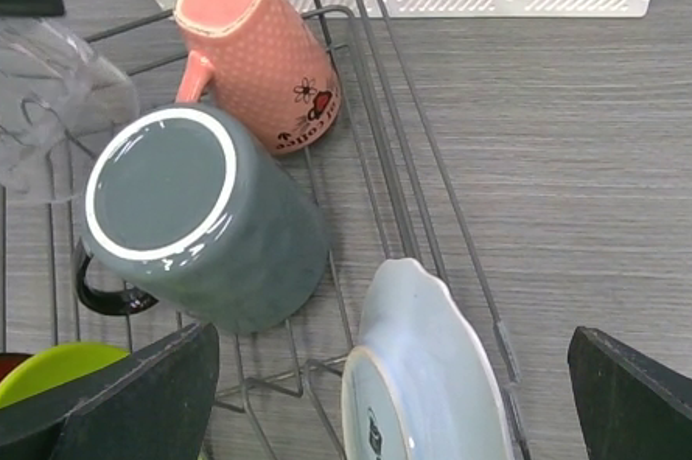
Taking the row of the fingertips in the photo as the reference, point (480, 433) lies below it.
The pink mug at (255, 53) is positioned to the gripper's left.
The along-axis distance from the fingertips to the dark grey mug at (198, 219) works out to 9 centimetres.
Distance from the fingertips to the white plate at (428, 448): 6 centimetres.
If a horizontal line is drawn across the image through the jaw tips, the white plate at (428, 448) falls below it.
